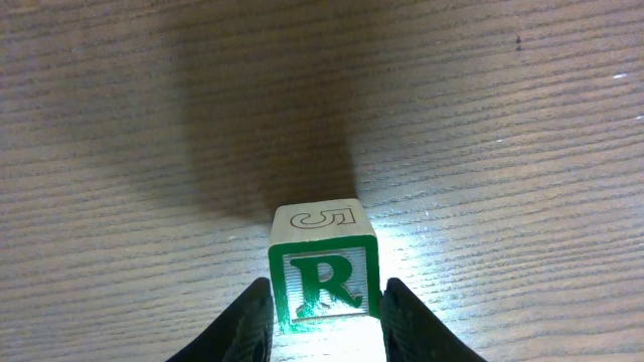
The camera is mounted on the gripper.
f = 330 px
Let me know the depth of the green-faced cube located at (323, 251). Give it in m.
In this image, the depth of the green-faced cube located at (323, 251) is roughly 0.089m.
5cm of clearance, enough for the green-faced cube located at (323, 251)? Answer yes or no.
Yes
